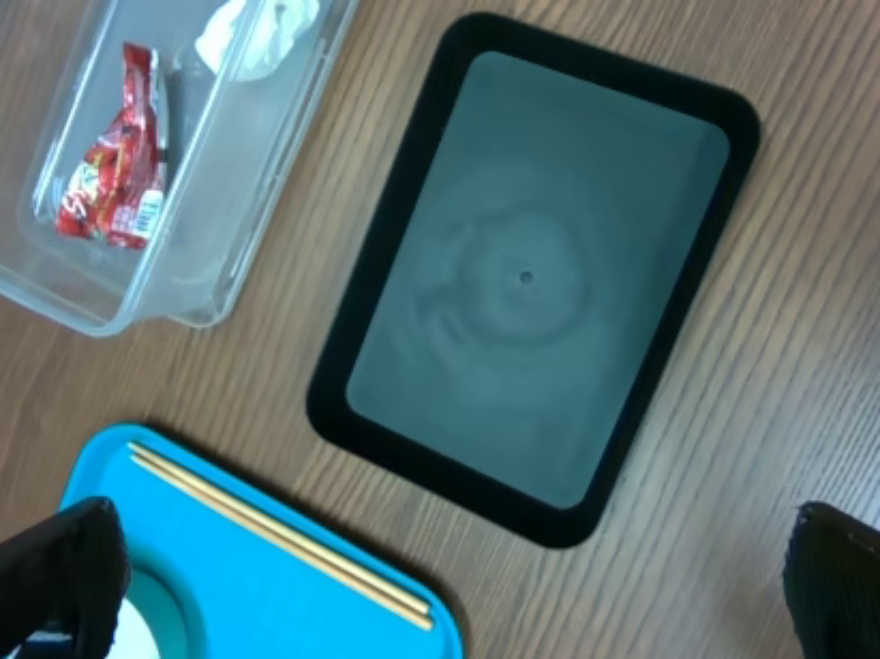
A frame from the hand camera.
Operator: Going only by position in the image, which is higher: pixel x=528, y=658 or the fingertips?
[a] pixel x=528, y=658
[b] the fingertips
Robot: b
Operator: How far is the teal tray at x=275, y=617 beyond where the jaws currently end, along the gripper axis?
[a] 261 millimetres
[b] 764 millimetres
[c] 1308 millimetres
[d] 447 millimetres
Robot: a
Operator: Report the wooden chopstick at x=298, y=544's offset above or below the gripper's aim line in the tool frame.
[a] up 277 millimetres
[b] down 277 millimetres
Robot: b
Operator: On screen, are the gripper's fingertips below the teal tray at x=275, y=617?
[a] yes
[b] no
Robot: b
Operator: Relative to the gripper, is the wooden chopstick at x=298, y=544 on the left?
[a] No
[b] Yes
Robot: b
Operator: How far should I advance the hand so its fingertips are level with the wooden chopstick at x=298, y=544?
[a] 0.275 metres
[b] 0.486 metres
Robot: a
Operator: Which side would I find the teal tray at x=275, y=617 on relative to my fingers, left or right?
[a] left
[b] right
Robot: a
